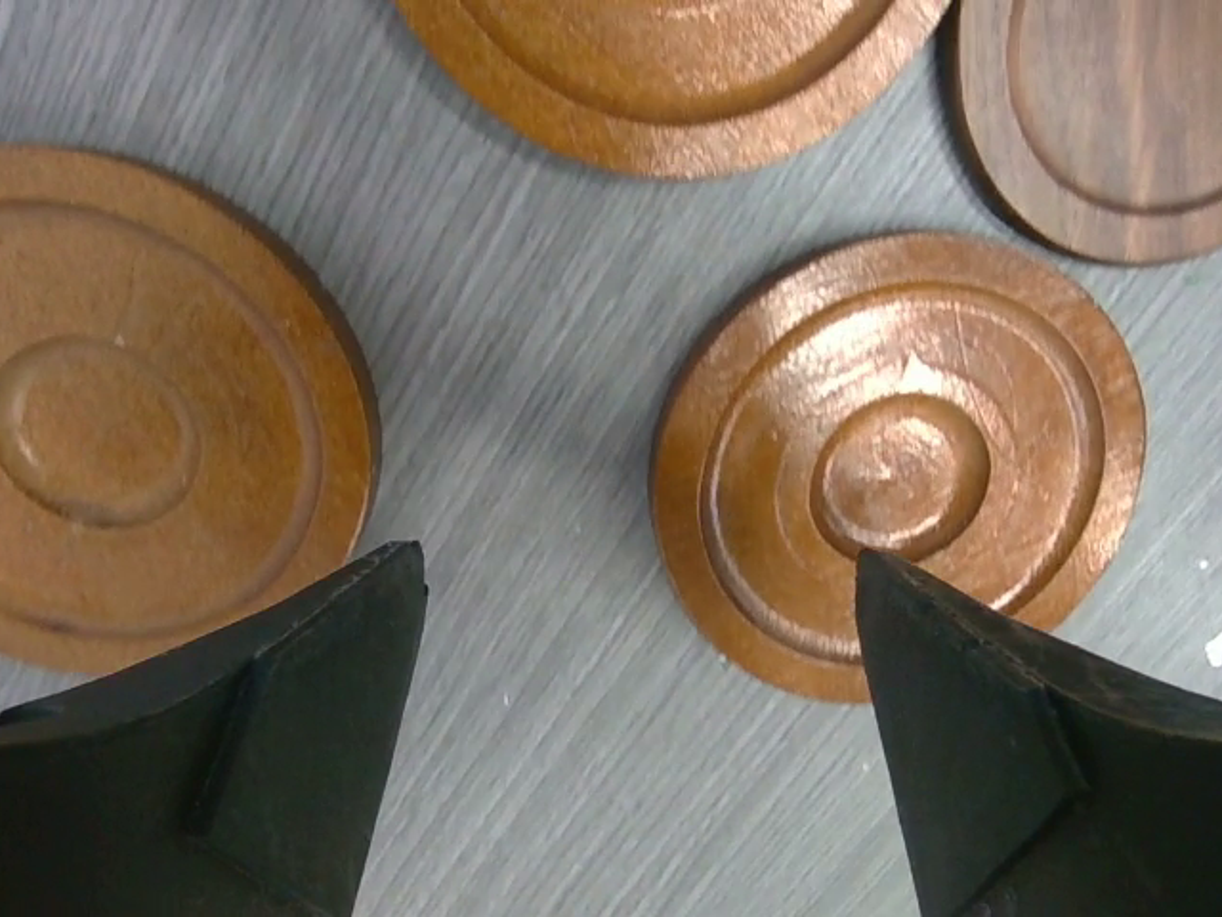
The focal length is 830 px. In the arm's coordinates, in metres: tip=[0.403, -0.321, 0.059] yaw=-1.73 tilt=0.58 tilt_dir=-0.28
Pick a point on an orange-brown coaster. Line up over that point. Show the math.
Orange-brown coaster: pixel (905, 411)
Spot straight below the gripper: (627, 494)
Offset right in the image ~ 0.058 m
Offset up in the image ~ 0.021 m
Image right, in the arm's axes = (cos(yaw), sin(yaw)) = (cos(-1.73), sin(-1.73)) = (-0.159, -0.987)
Image up, in the arm's axes = (-sin(yaw), cos(yaw)) = (0.987, -0.159)
Move = offset right * image right + offset up * image up = 0.058 * (-0.159, -0.987) + 0.021 * (0.987, -0.159) = (0.012, -0.061) m
Target = tip + move = (0.403, -0.321) + (0.012, -0.061) = (0.415, -0.382) m
Distance to move = sqrt(0.012**2 + (-0.061)**2) = 0.062 m
Already lined up (within 0.02 m)? 0.062 >= 0.02, so no
